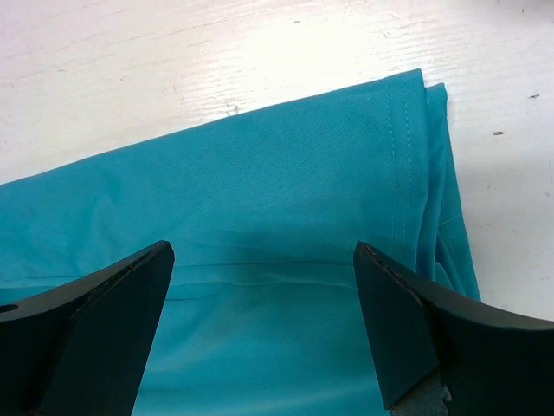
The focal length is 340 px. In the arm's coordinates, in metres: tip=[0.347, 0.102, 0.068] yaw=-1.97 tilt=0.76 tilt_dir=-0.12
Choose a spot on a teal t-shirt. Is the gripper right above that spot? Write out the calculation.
Teal t-shirt: pixel (259, 226)
Where the gripper would land: (290, 226)
Offset right in the picture ≈ -0.019 m
Offset up in the picture ≈ -0.001 m
Picture right, in the arm's axes = (cos(yaw), sin(yaw)) = (cos(-1.97), sin(-1.97)) = (-0.389, -0.921)
Picture up, in the arm's axes = (-sin(yaw), cos(yaw)) = (0.921, -0.389)
Move = offset right · picture right + offset up · picture up = -0.019 · (-0.389, -0.921) + (-0.001) · (0.921, -0.389) = (0.006, 0.018) m
New position = tip + move = (0.347, 0.102) + (0.006, 0.018) = (0.353, 0.120) m
Distance to move = √(0.006² + 0.018²) = 0.019 m
Lined up (within 0.02 m)? 0.019 < 0.02, so yes
